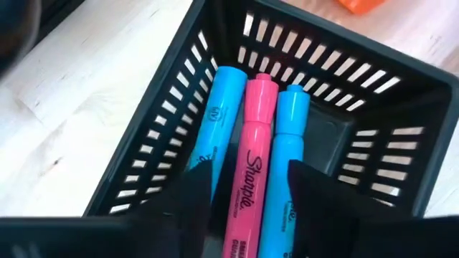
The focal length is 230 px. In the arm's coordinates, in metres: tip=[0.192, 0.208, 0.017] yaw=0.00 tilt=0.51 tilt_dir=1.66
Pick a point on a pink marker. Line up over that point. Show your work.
Pink marker: at (251, 172)
Going straight down, the gripper lands at: (252, 171)
Offset right in the picture ≈ -0.001 m
Offset up in the picture ≈ 0.000 m
Picture right, in the arm's axes = (cos(yaw), sin(yaw)) = (cos(0.00), sin(0.00)) = (1.000, 0.000)
Picture up, in the arm's axes = (-sin(yaw), cos(yaw)) = (0.000, 1.000)
Move = offset right * picture right + offset up * picture up = -0.001 * (1.000, 0.000) + 0.000 * (0.000, 1.000) = (-0.001, 0.000) m
New position = tip + move = (0.192, 0.208) + (-0.001, 0.000) = (0.191, 0.208) m
Distance to move = sqrt((-0.001)^2 + 0.000^2) = 0.001 m
Lined up already (within 0.02 m)? 0.001 < 0.02, so yes
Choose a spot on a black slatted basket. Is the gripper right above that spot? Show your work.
Black slatted basket: at (166, 122)
Going straight down, the gripper lands at: (252, 171)
Offset right in the picture ≈ -0.041 m
Offset up in the picture ≈ 0.023 m
Picture right, in the arm's axes = (cos(yaw), sin(yaw)) = (cos(0.00), sin(0.00)) = (1.000, 0.000)
Picture up, in the arm's axes = (-sin(yaw), cos(yaw)) = (0.000, 1.000)
Move = offset right * picture right + offset up * picture up = -0.041 * (1.000, 0.000) + 0.023 * (0.000, 1.000) = (-0.041, 0.023) m
New position = tip + move = (0.192, 0.208) + (-0.041, 0.023) = (0.151, 0.231) m
Distance to move = sqrt((-0.041)^2 + 0.023^2) = 0.047 m
Lined up (within 0.02 m)? 0.047 >= 0.02, so no
